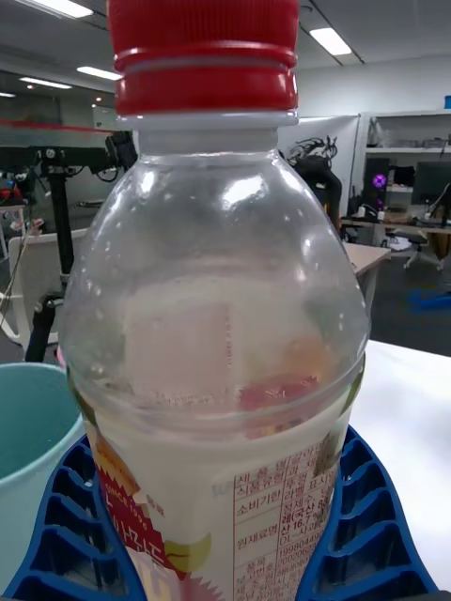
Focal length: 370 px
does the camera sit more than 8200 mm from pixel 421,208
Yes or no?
no

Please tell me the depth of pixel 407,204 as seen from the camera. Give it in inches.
137.9 in, roughly.

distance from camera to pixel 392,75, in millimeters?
I'd estimate 5700 mm.

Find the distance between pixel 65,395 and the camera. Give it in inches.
Maybe 13.6 in.

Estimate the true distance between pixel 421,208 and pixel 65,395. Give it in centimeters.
About 374.0 cm, straight-line.

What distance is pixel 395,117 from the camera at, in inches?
Its depth is about 227.2 in.

